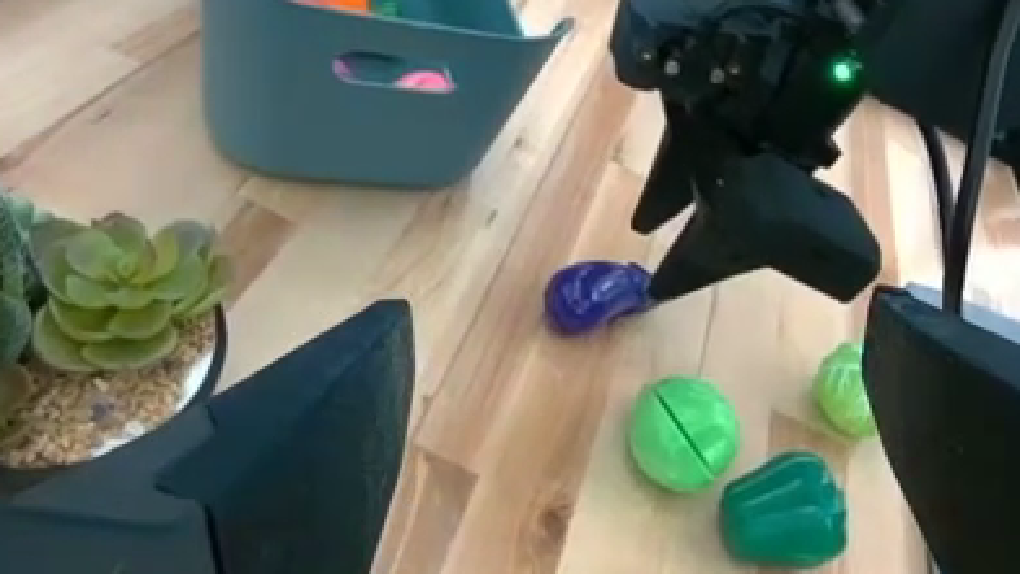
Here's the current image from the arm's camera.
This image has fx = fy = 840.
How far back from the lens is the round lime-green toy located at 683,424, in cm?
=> About 37 centimeters
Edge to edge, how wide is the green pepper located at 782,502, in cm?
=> About 5 centimeters
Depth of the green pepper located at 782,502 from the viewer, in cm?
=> About 37 centimeters
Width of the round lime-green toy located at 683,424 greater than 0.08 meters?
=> Nope
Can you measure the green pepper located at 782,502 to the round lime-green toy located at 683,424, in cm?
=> About 5 centimeters
